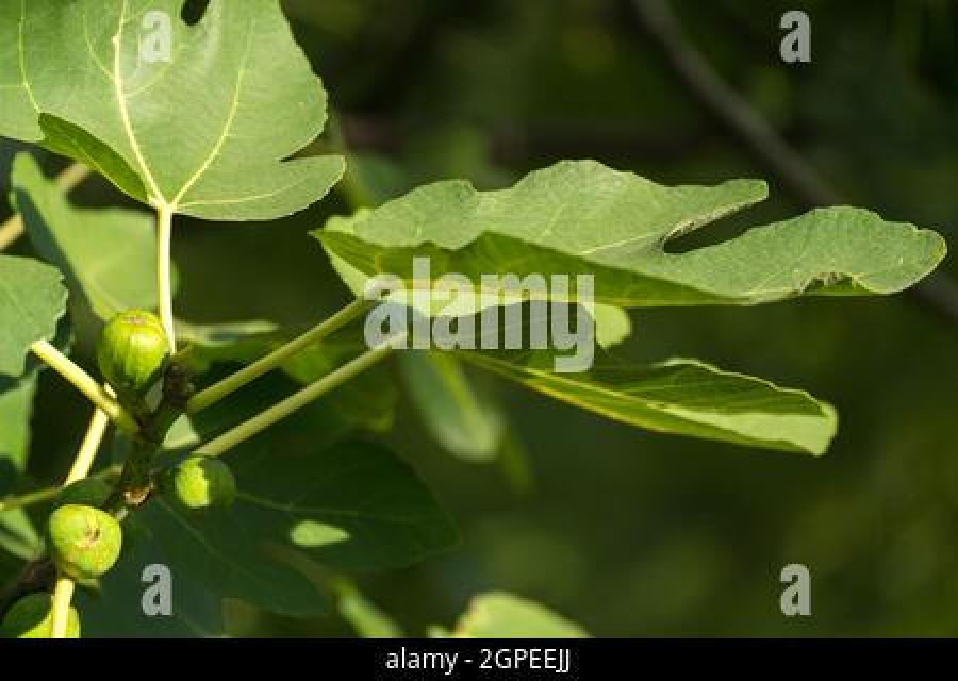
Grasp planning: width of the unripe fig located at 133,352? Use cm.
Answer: 2.1 cm
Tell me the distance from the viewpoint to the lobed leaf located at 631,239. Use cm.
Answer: 85.6 cm
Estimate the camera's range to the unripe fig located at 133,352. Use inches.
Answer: 33.4 in
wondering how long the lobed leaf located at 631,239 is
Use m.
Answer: 0.185 m
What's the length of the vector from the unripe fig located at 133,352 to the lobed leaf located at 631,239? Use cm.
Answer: 15.4 cm
